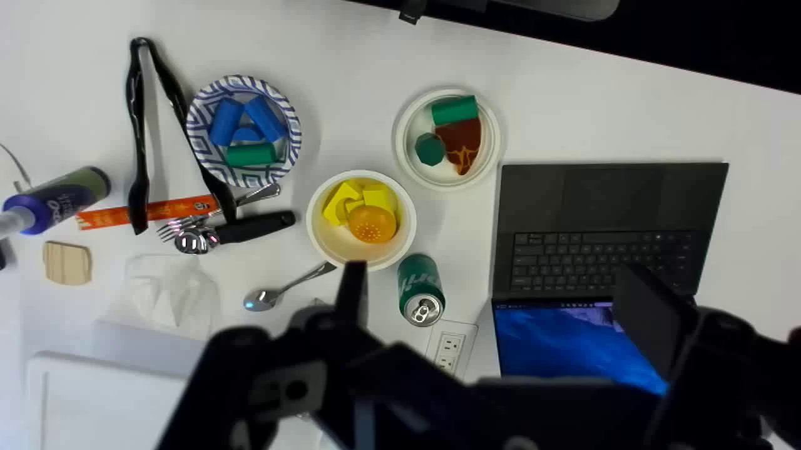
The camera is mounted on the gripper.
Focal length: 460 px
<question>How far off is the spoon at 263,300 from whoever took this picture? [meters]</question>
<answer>Around 0.727 m.</answer>
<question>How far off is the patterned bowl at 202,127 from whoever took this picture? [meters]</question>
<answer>Around 0.607 m.</answer>
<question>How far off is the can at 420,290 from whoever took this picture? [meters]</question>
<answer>Around 0.616 m.</answer>
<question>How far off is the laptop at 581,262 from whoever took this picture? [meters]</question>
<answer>Around 0.736 m.</answer>
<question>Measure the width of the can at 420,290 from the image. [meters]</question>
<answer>That'd be about 0.061 m.</answer>
